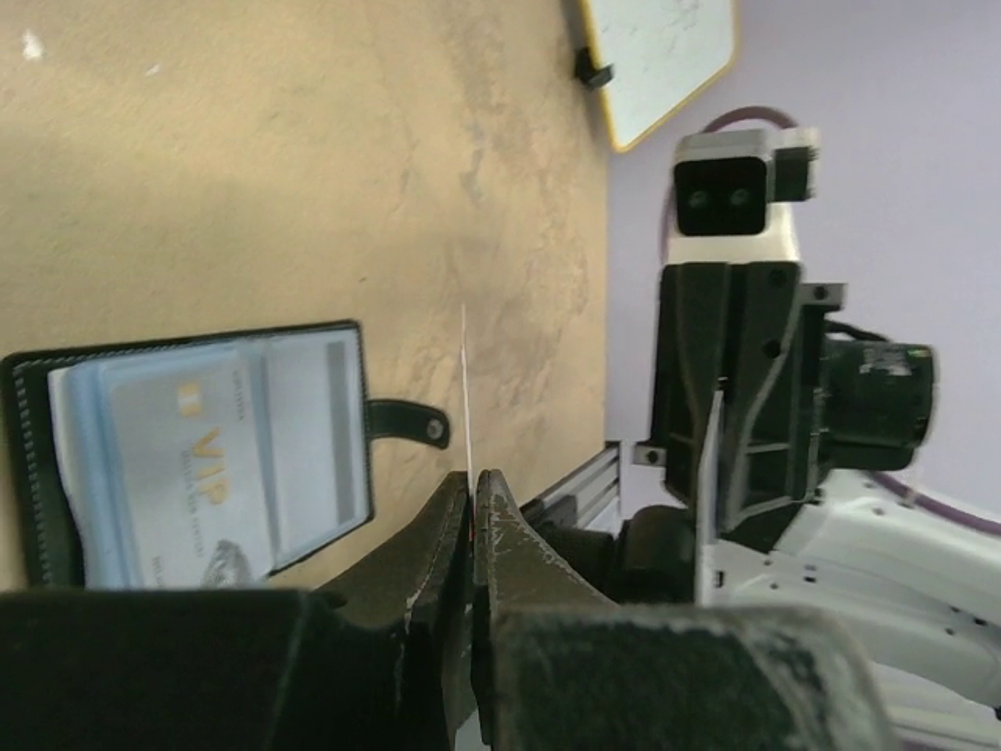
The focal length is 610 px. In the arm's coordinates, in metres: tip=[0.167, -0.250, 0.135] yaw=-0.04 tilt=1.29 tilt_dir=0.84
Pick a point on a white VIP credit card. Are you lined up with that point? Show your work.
White VIP credit card: at (182, 423)
Going straight down, the gripper lands at: (156, 457)
Gap right in the image ≈ 0.010 m
Gap up in the image ≈ 0.011 m
Image right, in the arm's axes = (cos(yaw), sin(yaw)) = (cos(-0.04), sin(-0.04)) = (0.999, -0.040)
Image up, in the arm's axes = (-sin(yaw), cos(yaw)) = (0.040, 0.999)
Move = gap right × image right + gap up × image up = 0.010 × (0.999, -0.040) + 0.011 × (0.040, 0.999) = (0.010, 0.011) m
Target = tip + move = (0.167, -0.250) + (0.010, 0.011) = (0.177, -0.239) m
Length of the move = √(0.010² + 0.011²) = 0.015 m
Lined up (within 0.02 m)? 0.015 < 0.02, so yes
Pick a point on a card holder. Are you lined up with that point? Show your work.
Card holder: at (290, 360)
Going straight down, the gripper lands at: (156, 457)
Gap right in the image ≈ 0.062 m
Gap up in the image ≈ 0.033 m
Image right, in the arm's axes = (cos(yaw), sin(yaw)) = (cos(-0.04), sin(-0.04)) = (0.999, -0.040)
Image up, in the arm's axes = (-sin(yaw), cos(yaw)) = (0.040, 0.999)
Move = gap right × image right + gap up × image up = 0.062 × (0.999, -0.040) + 0.033 × (0.040, 0.999) = (0.063, 0.030) m
Target = tip + move = (0.167, -0.250) + (0.063, 0.030) = (0.230, -0.220) m
Length of the move = √(0.063² + 0.030²) = 0.070 m
Lined up (within 0.02 m)? 0.070 ≥ 0.02, so no
